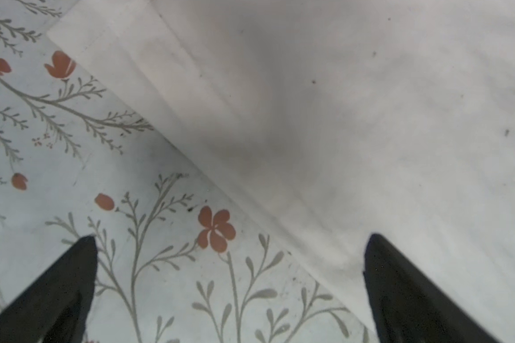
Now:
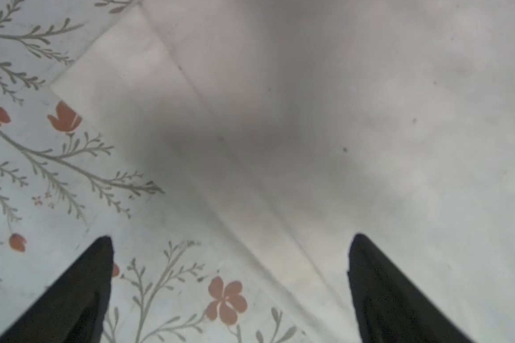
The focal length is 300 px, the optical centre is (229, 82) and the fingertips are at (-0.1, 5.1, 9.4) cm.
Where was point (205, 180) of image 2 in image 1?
[189, 116]
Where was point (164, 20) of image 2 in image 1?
out of view
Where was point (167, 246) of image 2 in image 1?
[157, 179]
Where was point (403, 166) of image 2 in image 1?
[368, 94]
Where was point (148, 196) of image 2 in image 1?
[138, 133]
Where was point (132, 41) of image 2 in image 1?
out of view
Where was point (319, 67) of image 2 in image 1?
[285, 9]
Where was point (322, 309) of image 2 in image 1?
[306, 231]
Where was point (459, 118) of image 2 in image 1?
[414, 50]
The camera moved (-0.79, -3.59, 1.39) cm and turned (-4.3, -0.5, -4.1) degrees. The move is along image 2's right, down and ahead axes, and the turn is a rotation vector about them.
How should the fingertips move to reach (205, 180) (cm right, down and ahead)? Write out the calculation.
In image 1: (189, 116)
Lens distortion: small
Corrected for the turn = (189, 116) rotated by (4.3, 0.5, 4.1) degrees = (190, 91)
Disparity in y = 91 - 180 = -89 px
Pixels from centre = 91 - 82 = 9 px
Depth = (focal length · move down - pixels from centre · move ahead) / disparity = (300 · (-3.59) - 9 · 1.39) / (-89) = (-1077 - 12.51) / (-89) = -1089.51 / (-89) = 12.2 cm
Right of the camera ≈ -1.0 cm
Down from the camera ≈ 3.7 cm
From the fingertips = (right, down, depth) - fingertips = (-1.0, 3.7, 12.2) - (-0.1, 5.1, 9.4) = (-0.9, -1.4, 2.8) cm
Between the fingers? no
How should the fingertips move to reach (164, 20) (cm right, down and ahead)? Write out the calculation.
In image 1: out of view, so can't triangulate
Depth ≈ 12.3 cm
Right of the camera = (x - centre x) · depth / focal length = (164 - 229) · 12.3 / 300 = -2.7 cm
Down from the camera = (y - centre y) · depth / focal length = (20 - 82) · 12.3 / 300 = -2.5 cm
From the fingertips = (right, down, depth) - fingertips = (-2.7, -2.5, 12.3) - (-0.1, 5.1, 9.4) = (-2.6, -7.6, 2.9) cm
Between the fingers? no
